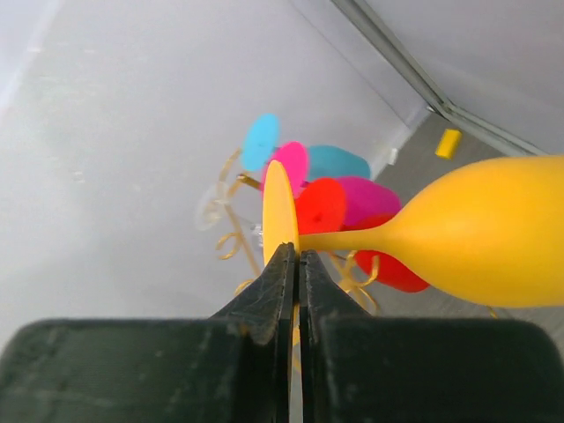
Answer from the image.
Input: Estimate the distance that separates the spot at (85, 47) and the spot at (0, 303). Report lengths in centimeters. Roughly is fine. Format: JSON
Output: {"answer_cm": 46}
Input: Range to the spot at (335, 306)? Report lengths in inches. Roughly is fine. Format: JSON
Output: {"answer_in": 3}
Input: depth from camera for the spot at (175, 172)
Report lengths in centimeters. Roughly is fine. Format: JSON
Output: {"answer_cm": 65}
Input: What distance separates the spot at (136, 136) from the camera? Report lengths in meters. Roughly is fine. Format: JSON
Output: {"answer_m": 0.59}
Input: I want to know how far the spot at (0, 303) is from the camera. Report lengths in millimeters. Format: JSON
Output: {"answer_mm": 669}
